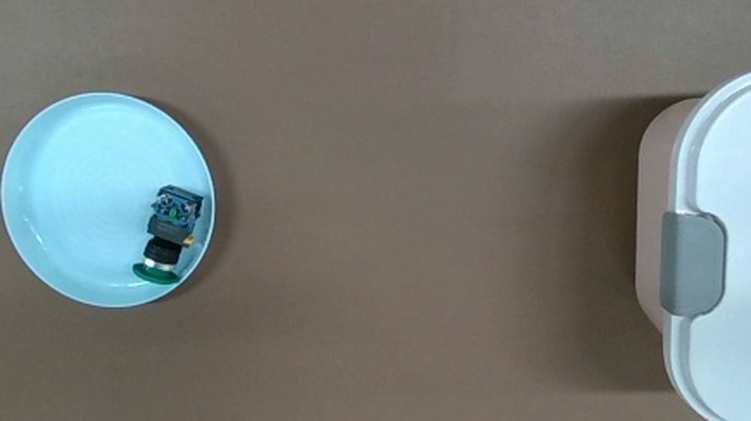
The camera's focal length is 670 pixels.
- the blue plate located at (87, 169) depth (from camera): 57.8 centimetres
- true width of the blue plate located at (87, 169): 18.3 centimetres
